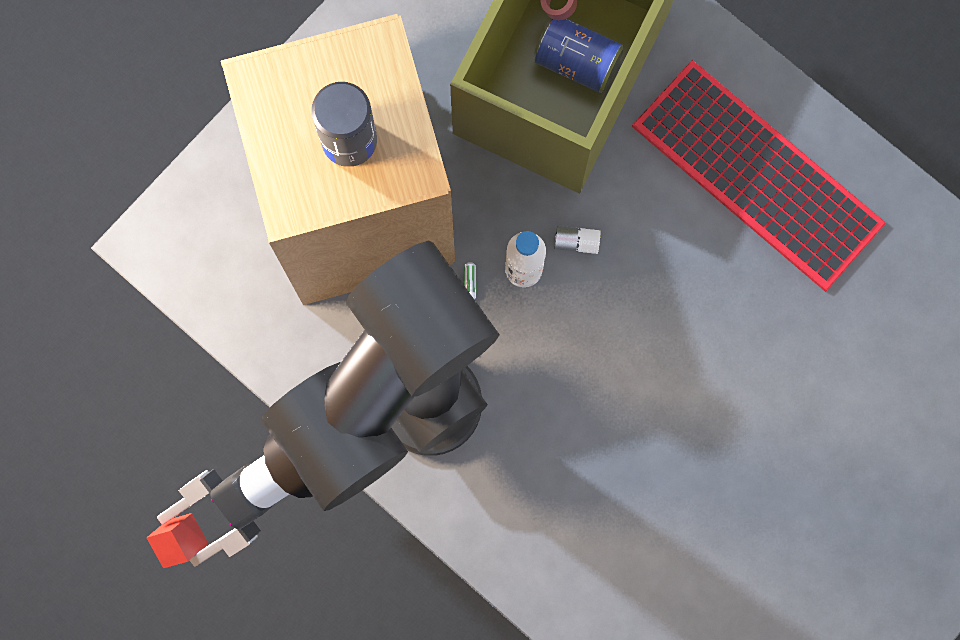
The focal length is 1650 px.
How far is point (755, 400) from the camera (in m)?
2.279
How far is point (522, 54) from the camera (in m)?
2.366
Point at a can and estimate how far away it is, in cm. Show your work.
Position in the image: (344, 123)
Endpoints: (317, 132), (372, 115)
Span in the image = √((372 − 317)² + (132 − 115)²) = 58 px
Real span ≈ 6.4 cm
Depth = focal length × real span / span in the image = 1650 × 6.4 / 58 = 182.1 cm
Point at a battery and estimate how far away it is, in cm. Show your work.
Position in the image: (577, 239)
Endpoints: (555, 237), (599, 242)
Span in the image = √((599 − 555)² + (242 − 237)²) = 44 px
Real span ≈ 6.2 cm
Depth = focal length × real span / span in the image = 1650 × 6.2 / 44 = 232.5 cm
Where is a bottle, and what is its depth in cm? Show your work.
Position in the image: (525, 259)
Endpoints: (506, 257), (544, 260)
Span in the image = √((544 − 506)² + (260 − 257)²) = 38 px
Real span ≈ 5.0 cm
Depth = focal length × real span / span in the image = 1650 × 5.0 / 38 = 217.1 cm
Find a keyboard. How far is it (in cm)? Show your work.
Position in the image: (759, 175)
Endpoints: (662, 92), (855, 257)
Span in the image = √((855 − 662)² + (257 − 92)²) = 254 px
Real span ≈ 35.6 cm
Depth = focal length × real span / span in the image = 1650 × 35.6 / 254 = 231.3 cm
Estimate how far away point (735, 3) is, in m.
3.309
